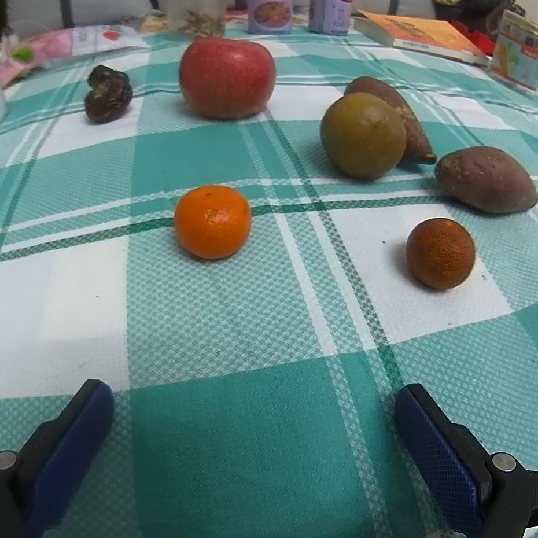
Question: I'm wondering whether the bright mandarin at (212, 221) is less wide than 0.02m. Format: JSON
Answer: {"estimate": false}

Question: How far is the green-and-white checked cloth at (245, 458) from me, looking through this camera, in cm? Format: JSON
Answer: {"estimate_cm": 10.1}

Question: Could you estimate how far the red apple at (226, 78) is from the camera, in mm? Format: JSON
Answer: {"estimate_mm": 198}

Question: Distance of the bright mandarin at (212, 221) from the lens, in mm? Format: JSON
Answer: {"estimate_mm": 138}

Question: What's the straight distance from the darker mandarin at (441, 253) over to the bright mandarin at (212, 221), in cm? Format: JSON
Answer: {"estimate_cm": 9.2}

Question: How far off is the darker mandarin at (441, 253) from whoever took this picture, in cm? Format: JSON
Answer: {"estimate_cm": 12.8}

